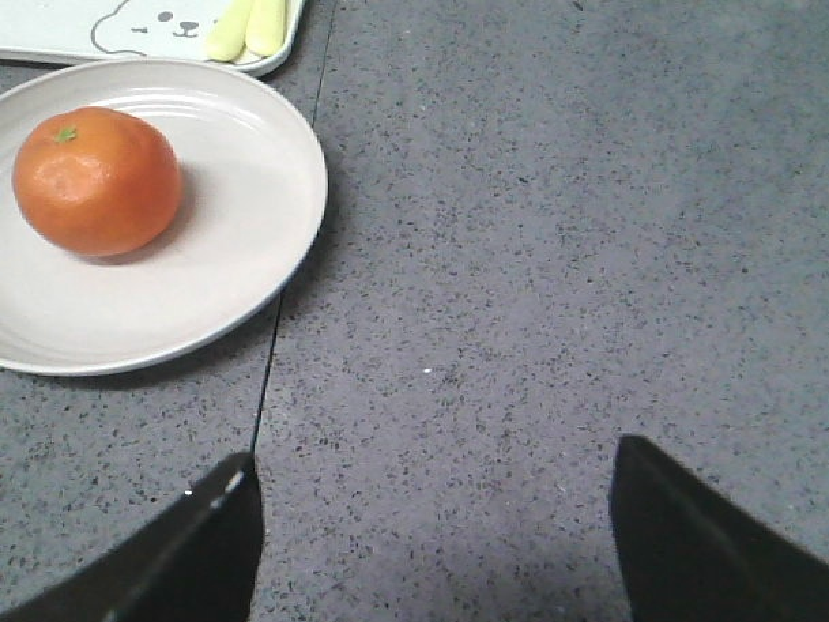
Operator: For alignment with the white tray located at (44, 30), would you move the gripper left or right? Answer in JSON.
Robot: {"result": "left"}
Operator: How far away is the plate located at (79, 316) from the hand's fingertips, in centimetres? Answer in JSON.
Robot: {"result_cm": 25.9}
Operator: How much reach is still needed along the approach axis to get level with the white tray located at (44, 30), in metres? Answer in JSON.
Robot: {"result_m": 0.360}
